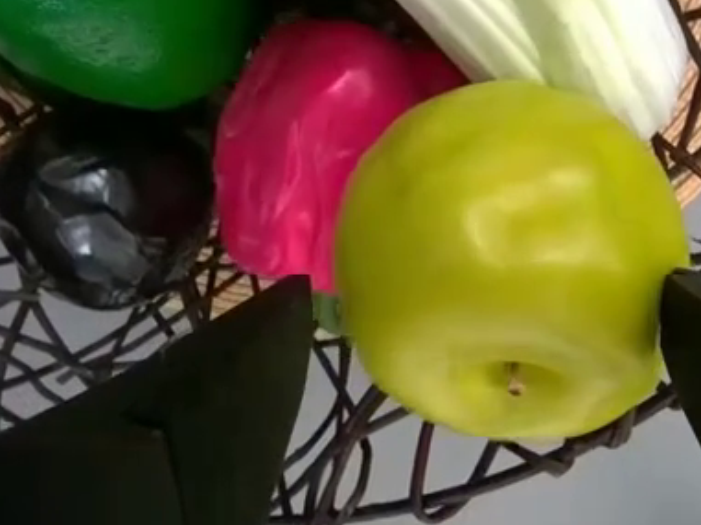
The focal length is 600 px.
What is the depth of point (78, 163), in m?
0.156
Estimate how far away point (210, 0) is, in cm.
14.8
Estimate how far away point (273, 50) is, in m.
0.159
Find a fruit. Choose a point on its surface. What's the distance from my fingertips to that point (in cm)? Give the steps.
Where the fingertips would meet: pixel (498, 304), depth ≈ 10.9 cm
Fruit: pixel (512, 242), depth ≈ 10.0 cm
Ahead = object depth − fingertip depth = 10.0 − 10.9 = -0.9 cm
Right of the fingertips ≈ 0.1 cm
Down from the fingertips ≈ -1.2 cm
Straight-line distance = √(ahead² + right² + down²) = √((-0.9)² + 0.1² + (-1.2)²) = 1.5 cm
